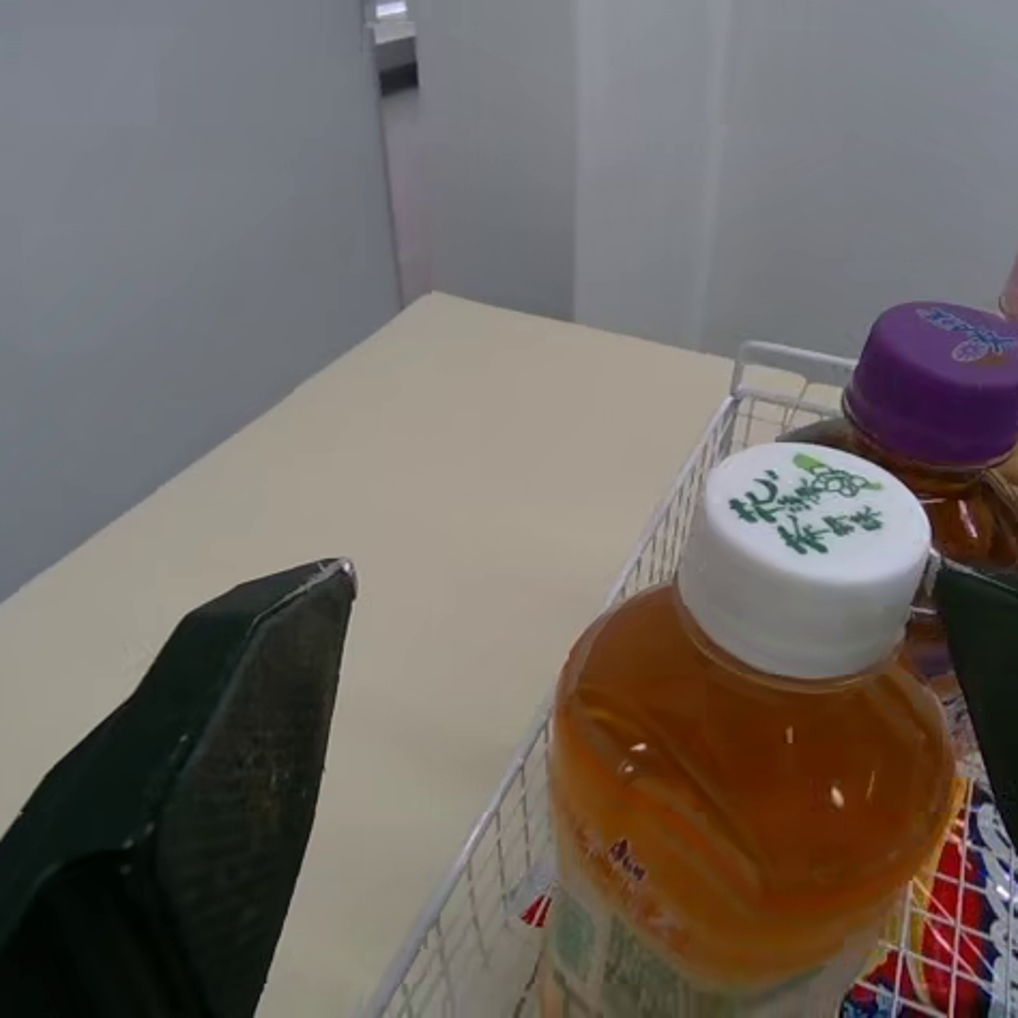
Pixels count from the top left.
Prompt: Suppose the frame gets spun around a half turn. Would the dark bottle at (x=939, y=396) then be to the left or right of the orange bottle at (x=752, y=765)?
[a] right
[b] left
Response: b

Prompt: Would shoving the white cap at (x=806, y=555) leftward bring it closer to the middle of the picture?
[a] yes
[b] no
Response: a

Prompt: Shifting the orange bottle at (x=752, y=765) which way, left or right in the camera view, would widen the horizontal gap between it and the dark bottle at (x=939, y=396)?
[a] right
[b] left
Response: b

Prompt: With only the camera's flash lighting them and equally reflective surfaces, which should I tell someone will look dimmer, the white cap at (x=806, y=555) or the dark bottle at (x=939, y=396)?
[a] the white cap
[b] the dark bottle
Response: b

